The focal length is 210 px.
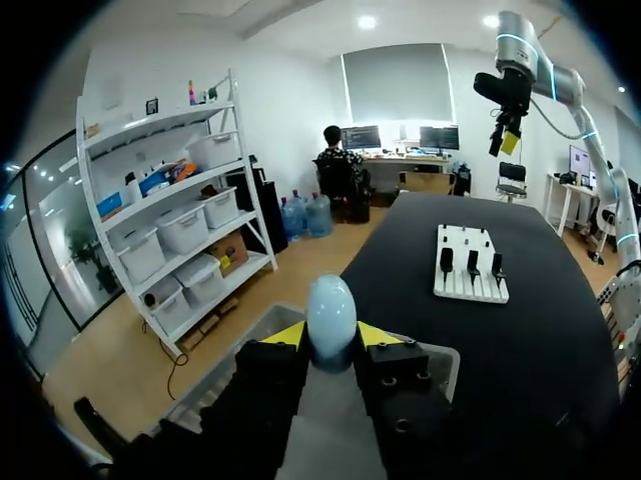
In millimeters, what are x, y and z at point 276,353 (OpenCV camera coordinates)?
(-21, 42, 71)

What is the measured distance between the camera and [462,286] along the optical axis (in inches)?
13.30

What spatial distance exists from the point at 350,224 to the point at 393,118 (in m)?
1.772

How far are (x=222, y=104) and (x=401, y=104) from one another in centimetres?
247.3

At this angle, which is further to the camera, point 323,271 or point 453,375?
point 323,271

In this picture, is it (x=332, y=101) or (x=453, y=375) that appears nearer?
(x=453, y=375)

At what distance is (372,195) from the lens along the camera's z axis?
3.063 metres

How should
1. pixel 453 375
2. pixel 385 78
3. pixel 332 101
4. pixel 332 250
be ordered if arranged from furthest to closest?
pixel 332 101
pixel 385 78
pixel 332 250
pixel 453 375

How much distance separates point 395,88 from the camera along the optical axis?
7.731ft

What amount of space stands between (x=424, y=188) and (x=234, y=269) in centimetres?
169.3

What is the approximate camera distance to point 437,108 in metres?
2.207

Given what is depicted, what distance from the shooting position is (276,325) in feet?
0.899

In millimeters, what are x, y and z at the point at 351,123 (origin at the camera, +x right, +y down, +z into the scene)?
(327, -1945, 2991)

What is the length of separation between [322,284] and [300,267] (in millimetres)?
1766

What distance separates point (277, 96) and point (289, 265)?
77.73 inches

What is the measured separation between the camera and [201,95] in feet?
4.057

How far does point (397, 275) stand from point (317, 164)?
2151 mm

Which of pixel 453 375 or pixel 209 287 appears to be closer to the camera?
pixel 453 375

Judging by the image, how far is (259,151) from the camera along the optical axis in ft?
6.585

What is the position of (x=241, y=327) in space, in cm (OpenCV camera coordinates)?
(-61.5, 57.8, 129.0)

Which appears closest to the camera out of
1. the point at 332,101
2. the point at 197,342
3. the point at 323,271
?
the point at 197,342

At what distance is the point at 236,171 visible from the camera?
163.3 centimetres

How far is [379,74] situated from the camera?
233.9 centimetres
